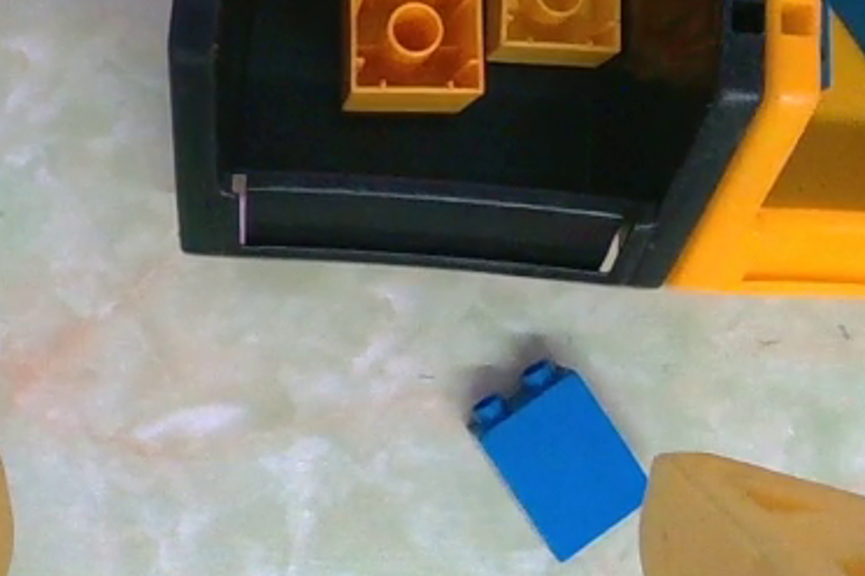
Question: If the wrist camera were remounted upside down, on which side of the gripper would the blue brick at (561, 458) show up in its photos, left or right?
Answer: Left.

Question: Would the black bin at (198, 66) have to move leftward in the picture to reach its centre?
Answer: No.

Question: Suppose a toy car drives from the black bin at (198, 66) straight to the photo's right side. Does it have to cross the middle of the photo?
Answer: Yes.

